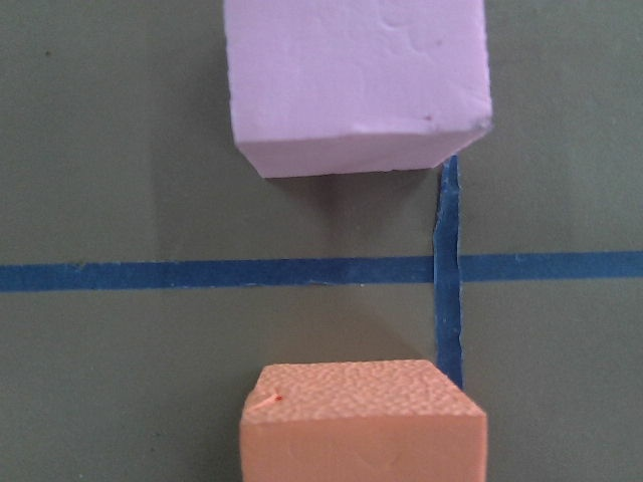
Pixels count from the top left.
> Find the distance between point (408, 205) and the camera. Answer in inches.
About 6.8 inches.
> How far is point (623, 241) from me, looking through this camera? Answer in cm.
About 17.3 centimetres.
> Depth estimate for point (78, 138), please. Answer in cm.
About 17.0 centimetres.
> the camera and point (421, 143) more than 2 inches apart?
Yes.
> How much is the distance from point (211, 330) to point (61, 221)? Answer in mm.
About 68 millimetres.
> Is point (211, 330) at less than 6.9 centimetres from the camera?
No.
